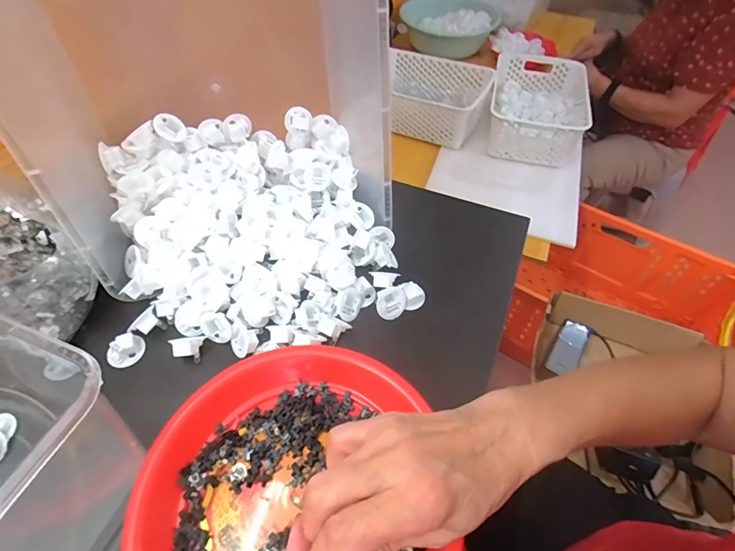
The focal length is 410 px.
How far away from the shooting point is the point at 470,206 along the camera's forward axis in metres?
0.510

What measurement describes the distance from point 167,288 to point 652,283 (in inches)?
51.45

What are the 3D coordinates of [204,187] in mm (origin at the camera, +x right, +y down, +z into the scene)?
(-179, -97, 449)

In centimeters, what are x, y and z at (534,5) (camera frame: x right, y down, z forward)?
(67.4, -108.9, 164.7)

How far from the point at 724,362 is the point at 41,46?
24.17 inches

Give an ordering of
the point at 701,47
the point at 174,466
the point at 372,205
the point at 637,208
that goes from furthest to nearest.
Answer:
the point at 637,208
the point at 701,47
the point at 372,205
the point at 174,466

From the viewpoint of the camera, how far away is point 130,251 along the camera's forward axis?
424mm

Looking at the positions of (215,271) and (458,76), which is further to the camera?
(458,76)

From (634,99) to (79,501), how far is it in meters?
1.424

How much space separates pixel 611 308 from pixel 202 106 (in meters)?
0.778

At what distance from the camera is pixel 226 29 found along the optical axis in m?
0.455

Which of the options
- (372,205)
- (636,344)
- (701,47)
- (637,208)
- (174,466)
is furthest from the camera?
(637,208)

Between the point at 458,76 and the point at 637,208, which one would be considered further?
the point at 637,208

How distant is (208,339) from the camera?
394 millimetres

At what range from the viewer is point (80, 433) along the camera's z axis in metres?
0.339

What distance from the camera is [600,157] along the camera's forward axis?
1111mm

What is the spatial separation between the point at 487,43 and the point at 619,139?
489 millimetres

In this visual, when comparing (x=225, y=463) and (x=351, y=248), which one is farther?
(x=351, y=248)

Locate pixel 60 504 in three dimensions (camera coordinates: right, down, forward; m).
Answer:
(-0.230, 0.171, 0.306)

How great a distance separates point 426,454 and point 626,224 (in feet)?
3.868

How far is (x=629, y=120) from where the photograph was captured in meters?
1.182

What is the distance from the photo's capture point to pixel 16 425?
34.6cm

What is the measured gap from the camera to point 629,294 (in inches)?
50.50
